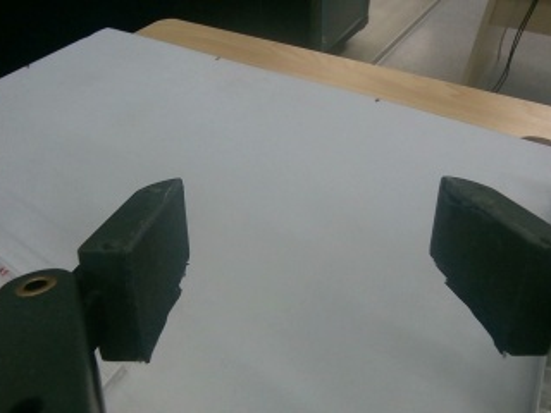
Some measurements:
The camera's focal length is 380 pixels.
### Give the depth of point 512,284 relative to the camera.
Approx. 73 mm

### For this image, determine the depth of point 50,260.
Approx. 258 mm

### How far does the camera sit from point 460,78?
Approx. 1674 mm

### When you look at this photo, can you tell me which of the two, point 100,186 or point 197,86, is positioned farther away from the camera that took it?
Point 197,86

